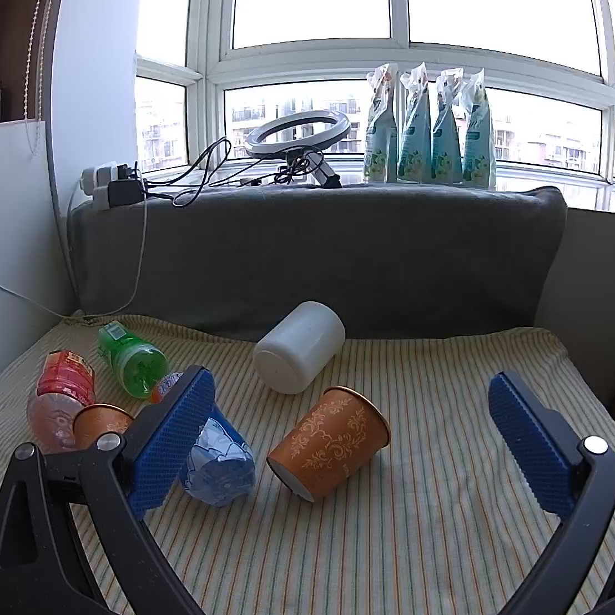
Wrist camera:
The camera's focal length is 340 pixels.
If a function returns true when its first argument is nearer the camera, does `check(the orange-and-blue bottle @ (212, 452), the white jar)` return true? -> yes
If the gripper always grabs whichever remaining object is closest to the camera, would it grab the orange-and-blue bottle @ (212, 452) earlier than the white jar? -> yes
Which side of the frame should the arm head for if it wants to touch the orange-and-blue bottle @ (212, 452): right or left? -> left
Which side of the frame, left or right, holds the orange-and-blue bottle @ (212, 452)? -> left
